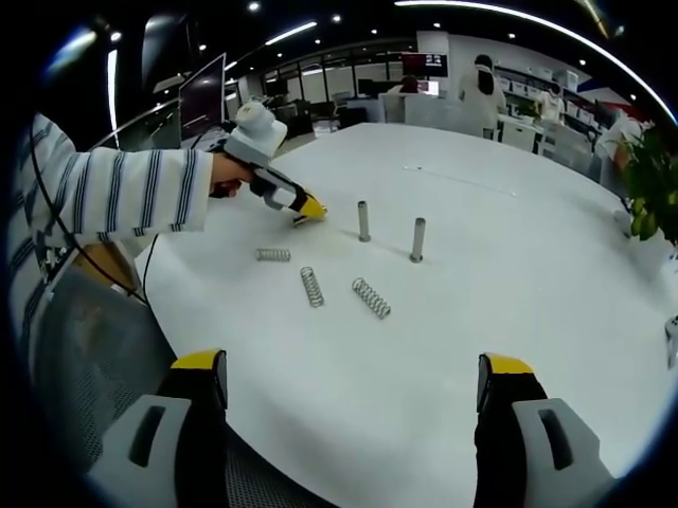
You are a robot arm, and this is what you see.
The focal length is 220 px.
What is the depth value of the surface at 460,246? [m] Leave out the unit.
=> 0.288
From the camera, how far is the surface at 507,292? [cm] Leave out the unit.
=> 21.9
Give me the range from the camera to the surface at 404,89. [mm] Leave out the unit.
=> 1639
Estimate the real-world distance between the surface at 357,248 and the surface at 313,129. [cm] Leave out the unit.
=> 514.2
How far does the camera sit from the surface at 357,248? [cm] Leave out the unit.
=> 30.4
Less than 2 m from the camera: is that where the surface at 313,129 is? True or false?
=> False
